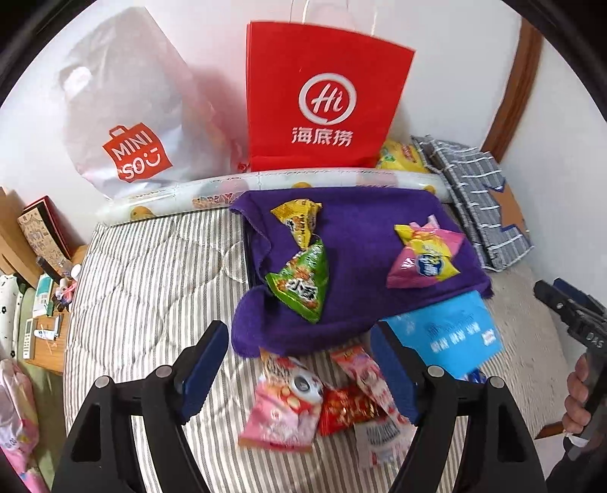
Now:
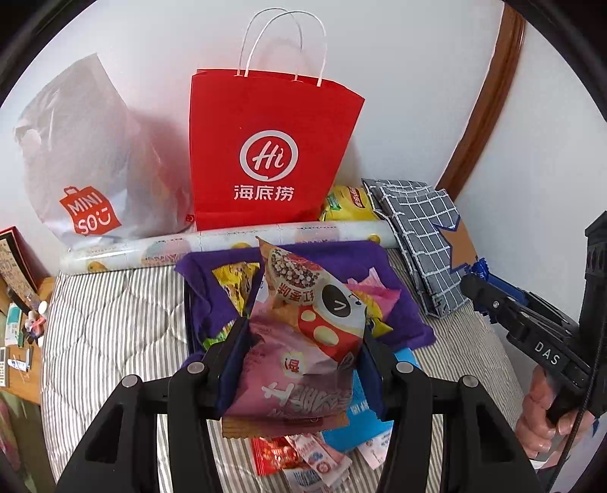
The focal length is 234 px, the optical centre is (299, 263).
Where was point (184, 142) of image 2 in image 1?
[235, 94]
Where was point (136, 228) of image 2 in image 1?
[188, 169]
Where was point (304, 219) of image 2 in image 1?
[362, 165]
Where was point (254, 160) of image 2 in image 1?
[313, 102]
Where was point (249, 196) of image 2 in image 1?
[307, 139]
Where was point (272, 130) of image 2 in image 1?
[330, 74]
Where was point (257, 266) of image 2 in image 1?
[319, 205]
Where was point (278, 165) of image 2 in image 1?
[337, 108]
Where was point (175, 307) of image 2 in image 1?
[230, 247]
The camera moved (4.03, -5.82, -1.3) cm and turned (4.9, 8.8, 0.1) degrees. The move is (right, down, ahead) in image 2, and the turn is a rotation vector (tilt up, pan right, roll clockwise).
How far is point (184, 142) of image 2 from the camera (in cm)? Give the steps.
In image 1: (235, 94)
Lens distortion: too large to triangulate
Depth by eye: about 33.3 cm
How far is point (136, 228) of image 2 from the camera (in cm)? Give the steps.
In image 1: (188, 169)
Lens distortion: too large to triangulate
Depth by eye: about 28.5 cm
